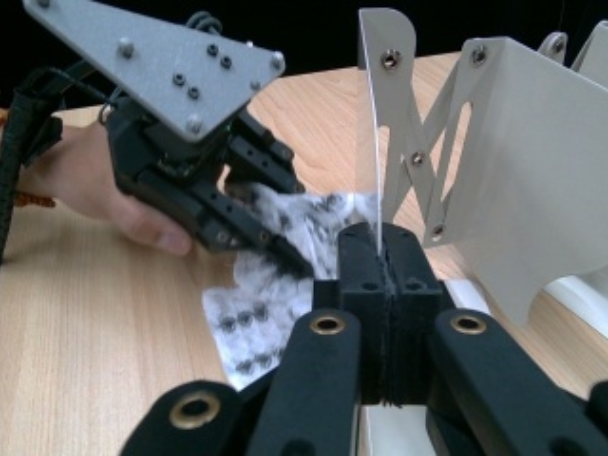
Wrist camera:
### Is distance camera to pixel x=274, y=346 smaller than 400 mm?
yep

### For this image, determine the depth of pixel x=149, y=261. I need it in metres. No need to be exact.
about 0.31 m

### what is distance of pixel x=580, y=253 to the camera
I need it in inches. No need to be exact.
about 7 in

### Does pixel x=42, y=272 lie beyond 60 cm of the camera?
nope

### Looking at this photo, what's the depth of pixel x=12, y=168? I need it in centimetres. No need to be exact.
about 25 cm

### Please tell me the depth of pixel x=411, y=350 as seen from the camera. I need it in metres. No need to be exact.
about 0.08 m

